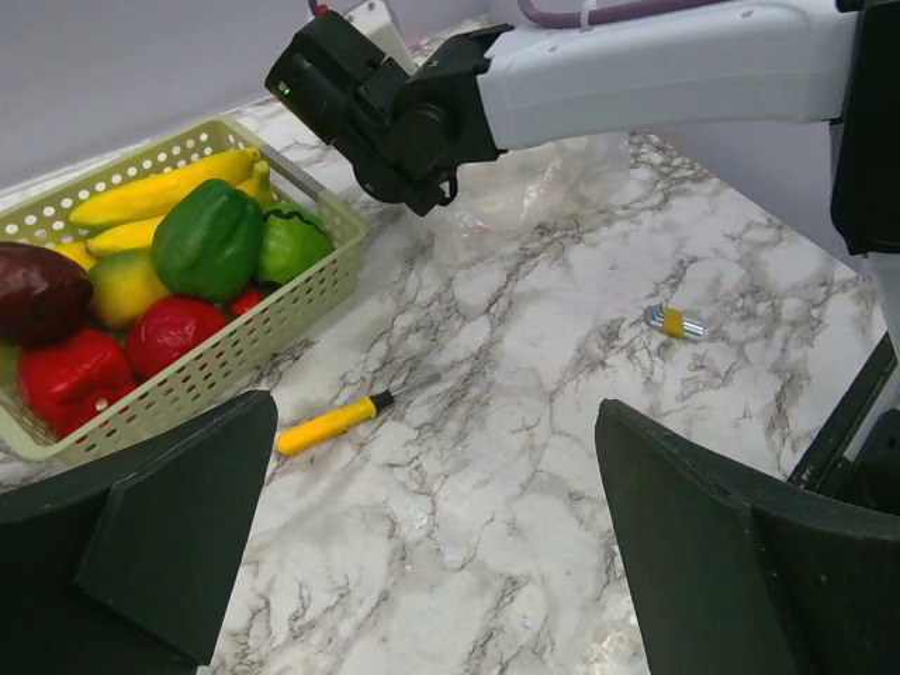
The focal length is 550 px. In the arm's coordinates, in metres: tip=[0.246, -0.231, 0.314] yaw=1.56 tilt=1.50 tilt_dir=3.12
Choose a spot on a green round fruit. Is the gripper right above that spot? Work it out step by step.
Green round fruit: at (296, 239)
Spot straight below the gripper: (389, 612)
Offset right in the picture ≈ -0.098 m
Offset up in the picture ≈ 0.268 m
Picture right, in the arm's axes = (cos(yaw), sin(yaw)) = (cos(1.56), sin(1.56)) = (0.011, 1.000)
Picture up, in the arm's axes = (-sin(yaw), cos(yaw)) = (-1.000, 0.011)
Move = offset right * picture right + offset up * picture up = -0.098 * (0.011, 1.000) + 0.268 * (-1.000, 0.011) = (-0.269, -0.095) m
New position = tip + move = (0.246, -0.231) + (-0.269, -0.095) = (-0.023, -0.326) m
Distance to move = sqrt((-0.269)^2 + (-0.095)^2) = 0.285 m
Lined up (within 0.02 m)? 0.285 >= 0.02, so no
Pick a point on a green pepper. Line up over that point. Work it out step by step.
Green pepper: at (207, 242)
Spot straight below the gripper: (389, 612)
Offset right in the picture ≈ -0.153 m
Offset up in the picture ≈ 0.228 m
Picture right, in the arm's axes = (cos(yaw), sin(yaw)) = (cos(1.56), sin(1.56)) = (0.011, 1.000)
Picture up, in the arm's axes = (-sin(yaw), cos(yaw)) = (-1.000, 0.011)
Move = offset right * picture right + offset up * picture up = -0.153 * (0.011, 1.000) + 0.228 * (-1.000, 0.011) = (-0.230, -0.150) m
New position = tip + move = (0.246, -0.231) + (-0.230, -0.150) = (0.016, -0.381) m
Distance to move = sqrt((-0.230)^2 + (-0.150)^2) = 0.275 m
Lined up before the move (within 0.02 m)? 0.275 >= 0.02, so no
